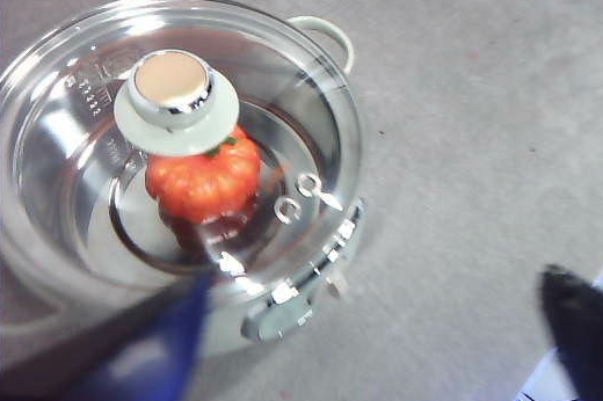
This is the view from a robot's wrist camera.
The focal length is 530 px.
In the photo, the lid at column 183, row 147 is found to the left of the gripper.
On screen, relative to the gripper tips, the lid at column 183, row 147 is higher.
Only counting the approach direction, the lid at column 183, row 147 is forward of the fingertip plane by 18.5 cm.
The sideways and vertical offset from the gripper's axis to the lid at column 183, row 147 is 11.4 cm left and 2.1 cm down.
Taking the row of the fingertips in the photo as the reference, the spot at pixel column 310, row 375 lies below it.
